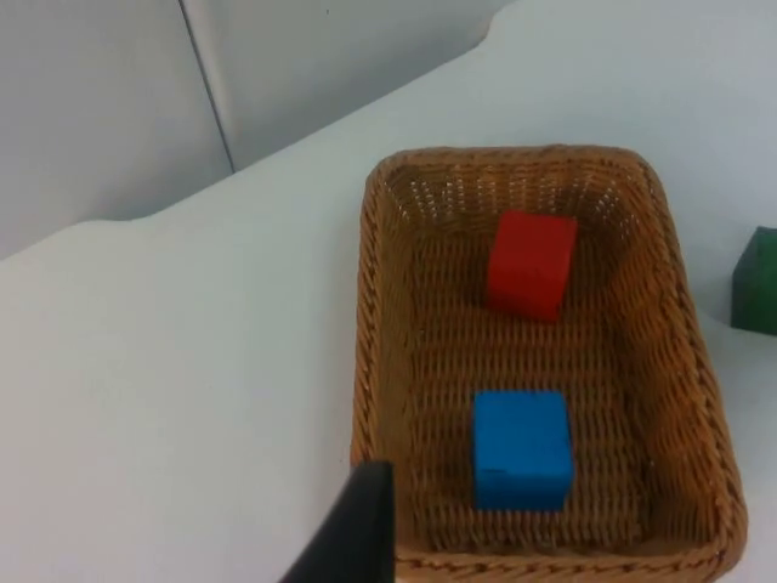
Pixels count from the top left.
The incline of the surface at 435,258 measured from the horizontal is 5 deg.
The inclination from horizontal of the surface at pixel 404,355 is 71 deg.
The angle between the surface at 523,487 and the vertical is 2 deg.
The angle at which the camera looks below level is 54 deg.
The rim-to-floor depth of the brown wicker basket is 5.7cm.
